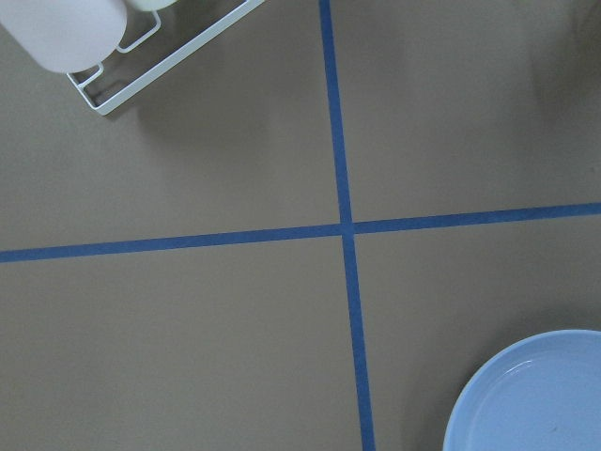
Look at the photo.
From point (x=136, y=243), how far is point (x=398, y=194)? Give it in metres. 0.223 m or so.
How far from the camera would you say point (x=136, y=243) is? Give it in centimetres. The depth is 36.8 cm.
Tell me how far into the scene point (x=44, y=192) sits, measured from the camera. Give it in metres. The depth is 0.379 m.
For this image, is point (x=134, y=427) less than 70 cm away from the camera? yes
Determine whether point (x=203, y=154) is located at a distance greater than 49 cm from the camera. no
